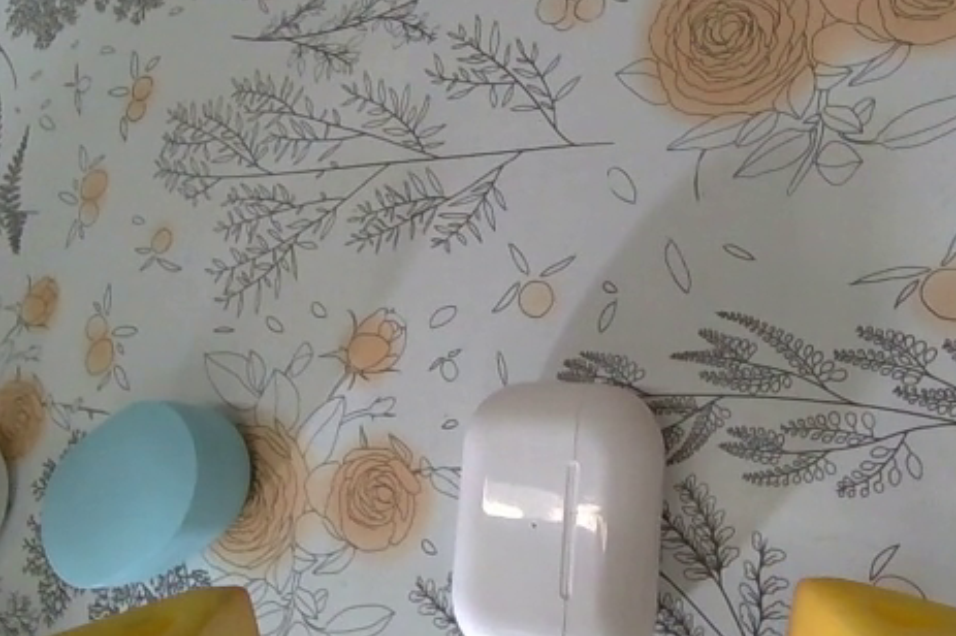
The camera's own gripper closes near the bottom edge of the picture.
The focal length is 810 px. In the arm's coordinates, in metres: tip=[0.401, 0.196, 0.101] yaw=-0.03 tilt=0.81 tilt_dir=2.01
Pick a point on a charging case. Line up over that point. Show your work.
Charging case: at (556, 554)
Going straight down, the gripper lands at: (695, 581)
Error right in the picture ~ -0.022 m
Error up in the picture ~ 0.006 m
Picture right, in the arm's axes = (cos(yaw), sin(yaw)) = (cos(-0.03), sin(-0.03)) = (1.000, -0.030)
Picture up, in the arm's axes = (-sin(yaw), cos(yaw)) = (0.030, 1.000)
Move = error right * picture right + error up * picture up = -0.022 * (1.000, -0.030) + 0.006 * (0.030, 1.000) = (-0.022, 0.007) m
Goal = tip + move = (0.401, 0.196) + (-0.022, 0.007) = (0.379, 0.203) m
Length of the move = sqrt((-0.022)**2 + 0.007**2) = 0.023 m
Lined up already (within 0.02 m)? 0.023 >= 0.02, so no
